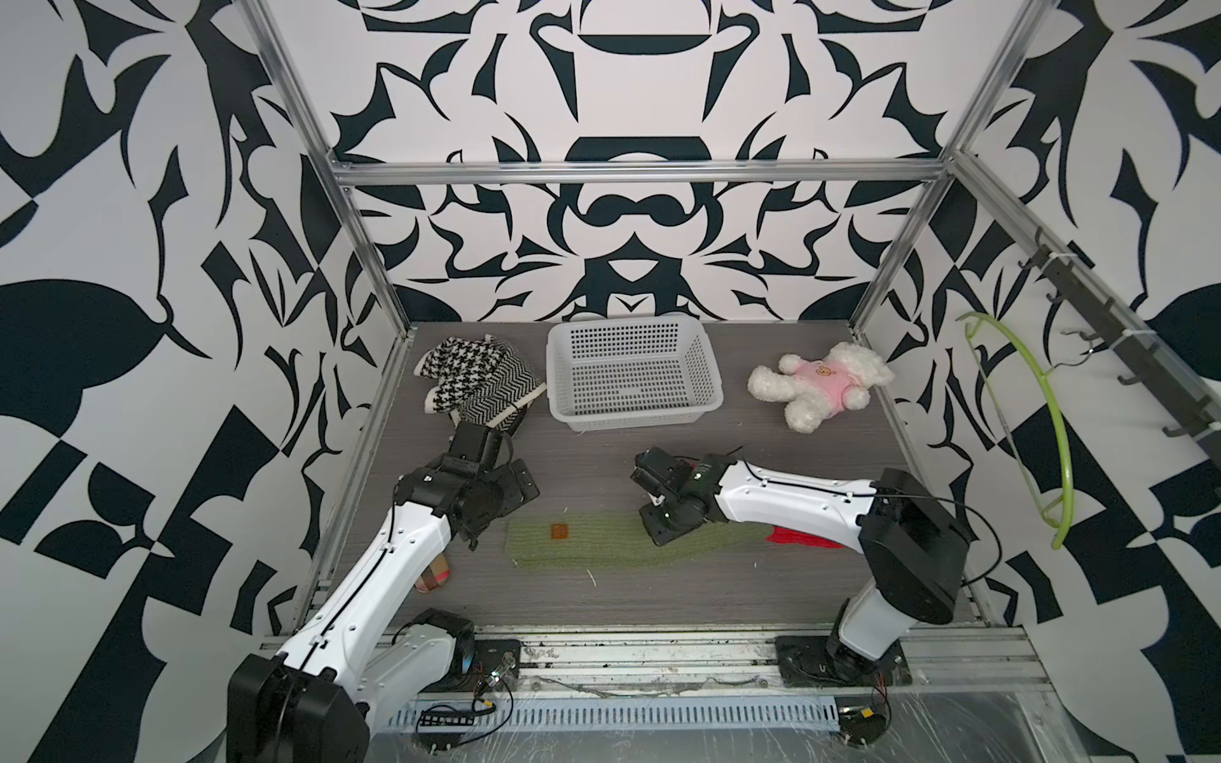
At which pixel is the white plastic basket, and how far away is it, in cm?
(601, 377), 111.3 cm
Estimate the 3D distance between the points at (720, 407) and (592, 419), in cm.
25.5
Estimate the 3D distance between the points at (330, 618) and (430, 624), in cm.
25.3
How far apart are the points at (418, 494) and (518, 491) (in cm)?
19.4
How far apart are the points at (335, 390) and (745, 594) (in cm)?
88.2
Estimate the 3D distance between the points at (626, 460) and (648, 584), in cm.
24.2
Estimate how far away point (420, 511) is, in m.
0.531
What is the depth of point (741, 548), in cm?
86.7
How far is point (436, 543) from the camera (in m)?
0.531
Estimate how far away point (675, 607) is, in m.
0.811
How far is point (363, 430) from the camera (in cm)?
108.7
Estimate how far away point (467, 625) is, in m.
0.674
